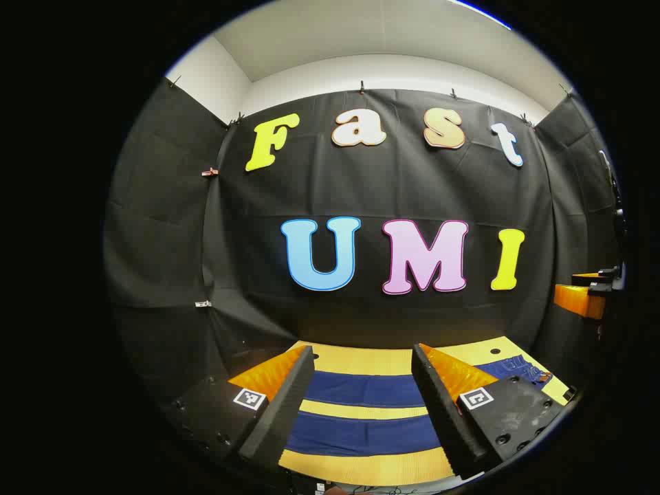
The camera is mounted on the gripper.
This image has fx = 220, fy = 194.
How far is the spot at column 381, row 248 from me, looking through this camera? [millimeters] 753 millimeters or so.
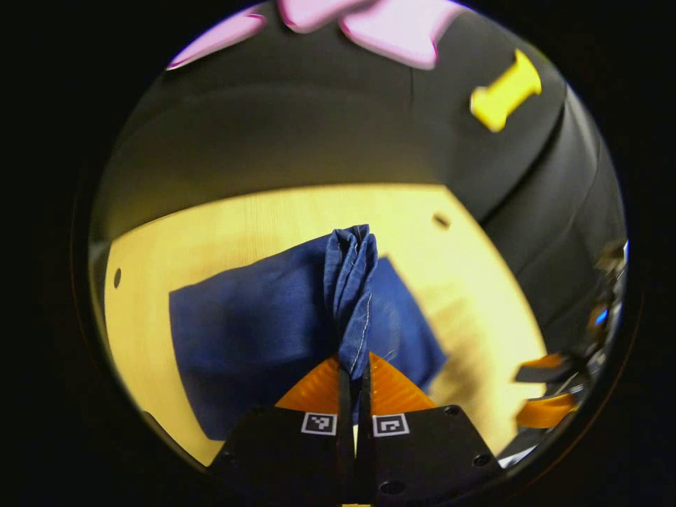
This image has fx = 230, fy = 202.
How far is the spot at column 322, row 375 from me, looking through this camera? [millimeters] 99 millimeters or so.
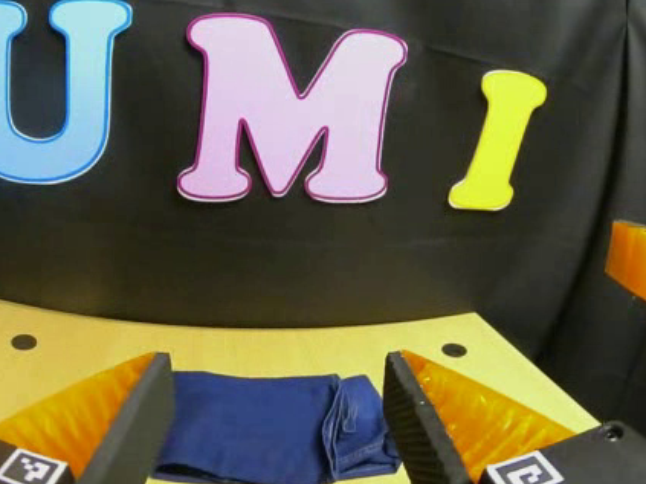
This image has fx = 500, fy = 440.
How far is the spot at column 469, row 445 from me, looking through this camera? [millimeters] 92 millimeters or so.
